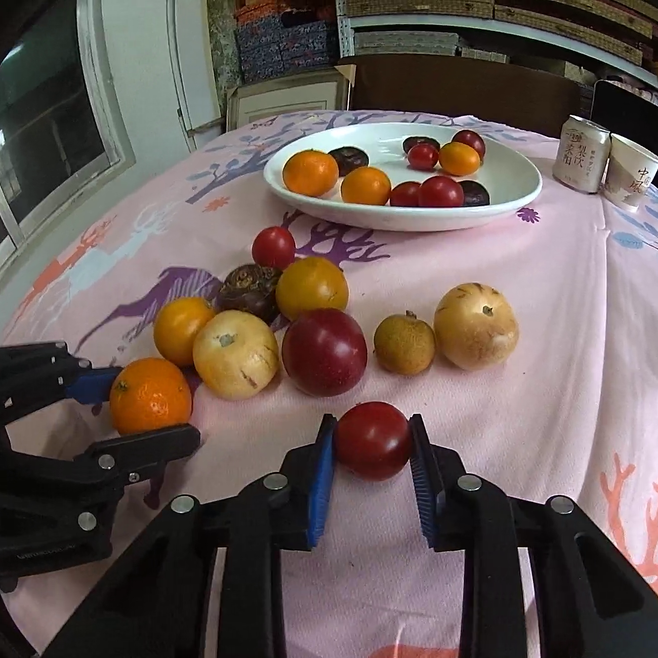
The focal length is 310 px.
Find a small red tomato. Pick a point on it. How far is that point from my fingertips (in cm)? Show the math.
Where the fingertips would meet: pixel (376, 431), depth: about 12.9 cm
Small red tomato: pixel (373, 441), depth: about 10.4 cm
Forward = object depth - fingertip depth = 10.4 - 12.9 = -2.5 cm
Right of the fingertips: about -0.1 cm
Down from the fingertips: about -0.3 cm
Straight-line distance = sqrt(forward^2 + right^2 + down^2) = sqrt((-2.5)^2 + (-0.1)^2 + (-0.3)^2) = 2.5 cm
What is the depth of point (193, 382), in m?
0.148
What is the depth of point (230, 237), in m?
0.229
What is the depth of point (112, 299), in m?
0.199
